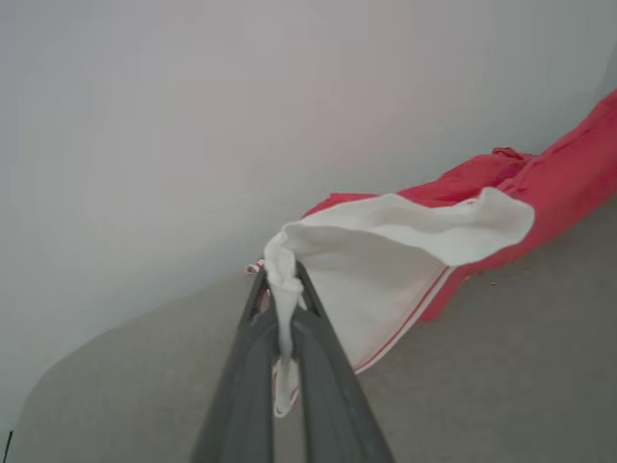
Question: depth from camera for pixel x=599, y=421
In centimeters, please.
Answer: 21.2

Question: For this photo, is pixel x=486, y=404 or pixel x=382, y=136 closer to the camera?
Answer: pixel x=486, y=404

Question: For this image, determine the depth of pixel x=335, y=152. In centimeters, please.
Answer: 44.0

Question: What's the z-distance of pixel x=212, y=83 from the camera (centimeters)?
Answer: 32.8

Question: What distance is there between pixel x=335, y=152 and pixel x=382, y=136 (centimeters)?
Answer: 6.9

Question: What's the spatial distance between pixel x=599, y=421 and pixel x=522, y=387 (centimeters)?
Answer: 4.6

